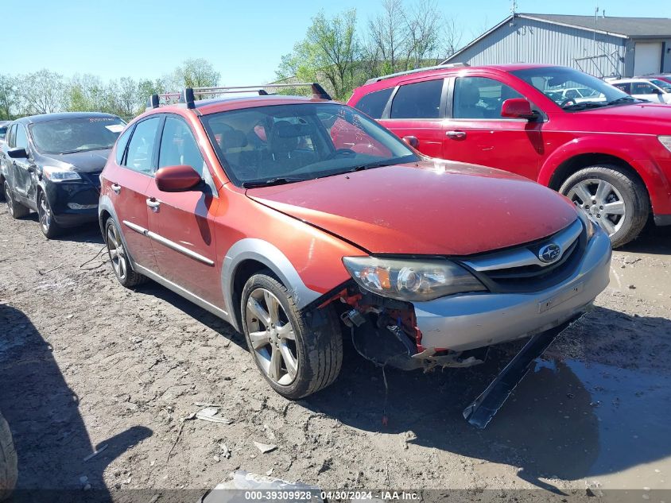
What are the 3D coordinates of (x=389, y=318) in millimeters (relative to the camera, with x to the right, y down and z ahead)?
(268, 333, 2814)

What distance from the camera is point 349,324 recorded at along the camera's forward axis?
292 centimetres

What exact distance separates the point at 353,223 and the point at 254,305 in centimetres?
88

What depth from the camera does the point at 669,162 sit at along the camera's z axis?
489cm

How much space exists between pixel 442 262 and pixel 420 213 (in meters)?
0.38

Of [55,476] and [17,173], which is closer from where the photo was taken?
[55,476]

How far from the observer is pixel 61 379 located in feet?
12.7

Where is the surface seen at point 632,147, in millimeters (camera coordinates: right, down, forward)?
(2678, -939, 5080)

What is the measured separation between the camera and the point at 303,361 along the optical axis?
2998 millimetres

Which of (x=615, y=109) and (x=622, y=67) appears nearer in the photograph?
(x=615, y=109)

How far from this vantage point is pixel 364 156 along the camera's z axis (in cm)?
402

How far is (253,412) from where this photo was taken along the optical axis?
326 centimetres

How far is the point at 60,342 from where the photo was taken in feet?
14.8

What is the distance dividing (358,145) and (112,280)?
3343 mm

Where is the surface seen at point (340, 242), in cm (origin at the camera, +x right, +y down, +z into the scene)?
(3, -4, 280)

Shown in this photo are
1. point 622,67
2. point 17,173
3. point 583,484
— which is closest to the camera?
point 583,484

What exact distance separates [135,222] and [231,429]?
2.32 metres

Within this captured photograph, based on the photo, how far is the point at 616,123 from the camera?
5228 millimetres

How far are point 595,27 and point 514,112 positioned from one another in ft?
112

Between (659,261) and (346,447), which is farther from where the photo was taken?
(659,261)

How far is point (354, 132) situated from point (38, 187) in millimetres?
6123

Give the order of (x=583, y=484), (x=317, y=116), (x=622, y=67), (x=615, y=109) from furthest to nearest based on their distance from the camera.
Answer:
(x=622, y=67)
(x=615, y=109)
(x=317, y=116)
(x=583, y=484)

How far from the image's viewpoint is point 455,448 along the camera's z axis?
279 centimetres
